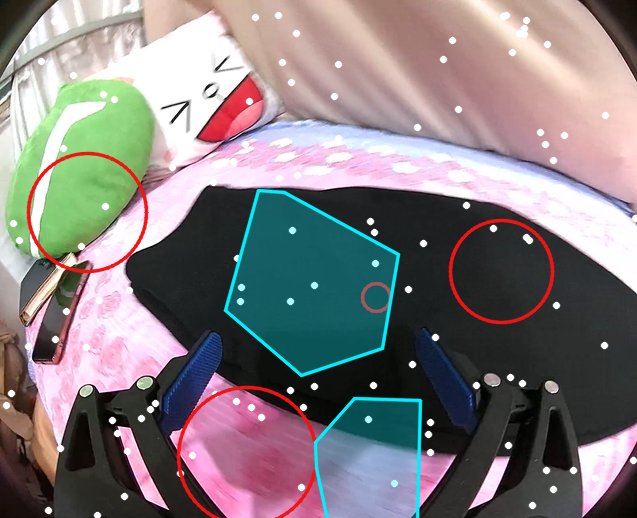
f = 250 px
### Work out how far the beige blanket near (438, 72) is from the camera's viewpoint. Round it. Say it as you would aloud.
eleven inches

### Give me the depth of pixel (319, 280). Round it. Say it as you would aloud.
seven inches

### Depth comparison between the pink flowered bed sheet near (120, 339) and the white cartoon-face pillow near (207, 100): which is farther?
the white cartoon-face pillow

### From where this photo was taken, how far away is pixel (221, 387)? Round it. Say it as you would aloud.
five inches

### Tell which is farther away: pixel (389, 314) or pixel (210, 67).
pixel (210, 67)

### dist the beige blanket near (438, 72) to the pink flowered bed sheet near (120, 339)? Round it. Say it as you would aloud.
twenty-one inches

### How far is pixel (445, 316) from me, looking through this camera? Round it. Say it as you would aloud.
six inches

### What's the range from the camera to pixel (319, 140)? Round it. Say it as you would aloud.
seventeen inches

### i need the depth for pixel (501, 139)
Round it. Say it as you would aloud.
twelve inches

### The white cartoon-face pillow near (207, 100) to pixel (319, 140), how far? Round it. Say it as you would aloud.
nine inches

